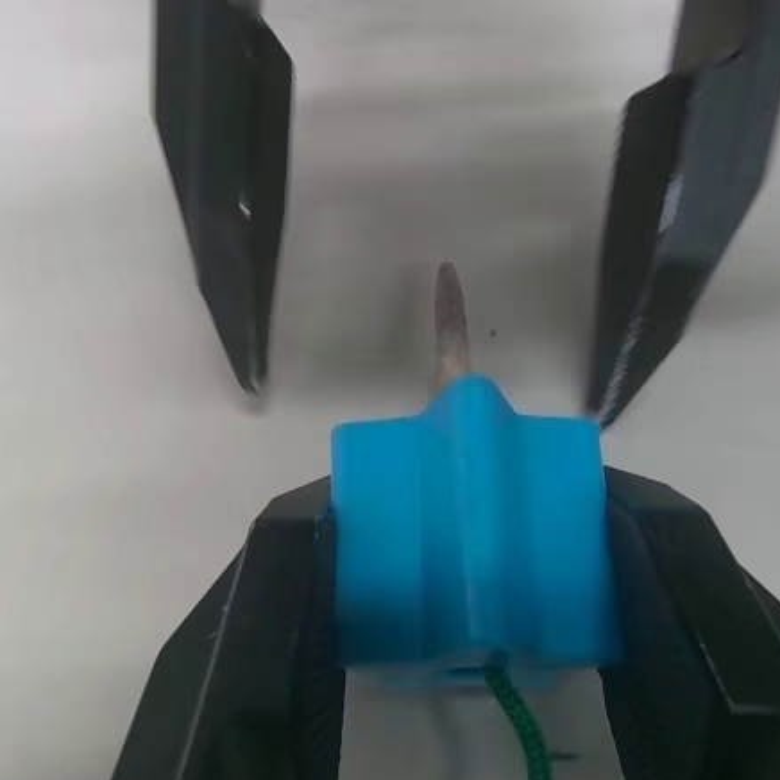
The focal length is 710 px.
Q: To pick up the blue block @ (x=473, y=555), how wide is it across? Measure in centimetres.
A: 3 centimetres
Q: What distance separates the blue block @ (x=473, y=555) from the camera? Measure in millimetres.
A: 69 millimetres
